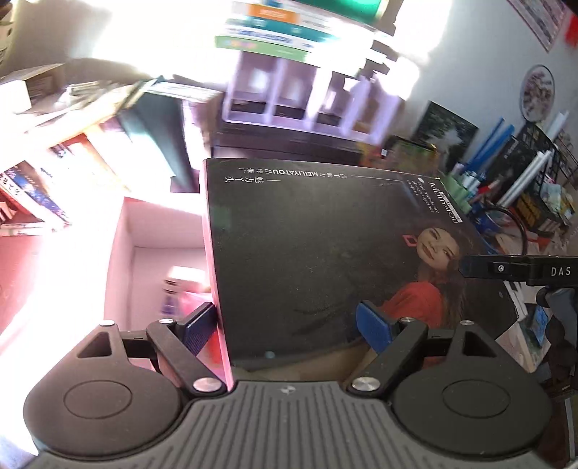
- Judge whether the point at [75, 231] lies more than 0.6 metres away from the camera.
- no
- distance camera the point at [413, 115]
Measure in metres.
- Close to 0.485 metres.
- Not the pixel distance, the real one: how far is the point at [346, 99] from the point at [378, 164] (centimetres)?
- Roughly 13.3 centimetres.
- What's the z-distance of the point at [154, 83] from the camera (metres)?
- Maybe 0.290 metres.
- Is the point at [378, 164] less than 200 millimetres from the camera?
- no
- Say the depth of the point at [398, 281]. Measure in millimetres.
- Roughly 177 millimetres.
